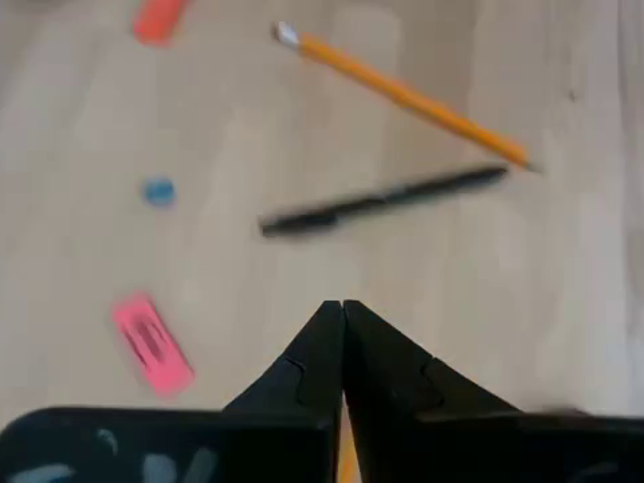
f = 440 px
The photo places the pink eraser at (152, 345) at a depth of 8.1in.
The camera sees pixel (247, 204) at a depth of 9.5in.
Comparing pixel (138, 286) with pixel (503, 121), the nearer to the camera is pixel (138, 286).
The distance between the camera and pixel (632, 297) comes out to 9.7in.
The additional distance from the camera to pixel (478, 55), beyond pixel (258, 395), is 9.2in.
